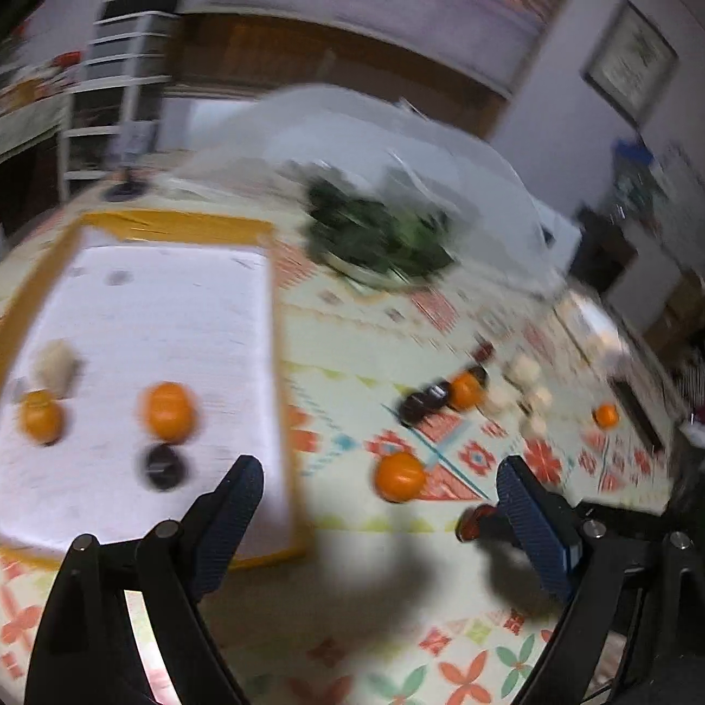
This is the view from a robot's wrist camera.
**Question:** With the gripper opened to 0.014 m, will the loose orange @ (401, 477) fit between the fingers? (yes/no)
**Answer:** No.

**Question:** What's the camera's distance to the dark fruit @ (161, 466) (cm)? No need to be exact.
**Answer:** Estimated at 14 cm.

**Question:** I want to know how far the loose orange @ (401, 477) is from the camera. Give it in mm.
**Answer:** 197 mm from the camera.

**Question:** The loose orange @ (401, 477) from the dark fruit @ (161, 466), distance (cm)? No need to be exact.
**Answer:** Close to 14 cm.

